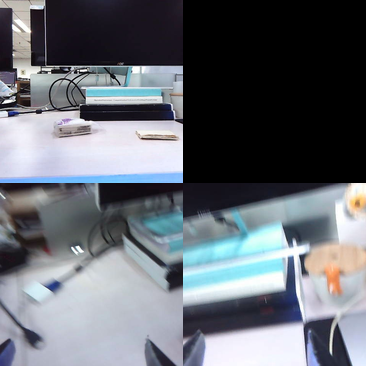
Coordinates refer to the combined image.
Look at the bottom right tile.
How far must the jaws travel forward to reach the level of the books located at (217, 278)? about 9.6 in
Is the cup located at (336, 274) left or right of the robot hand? right
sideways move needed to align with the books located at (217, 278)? left 4.1 in
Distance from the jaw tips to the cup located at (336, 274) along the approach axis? about 7.9 in
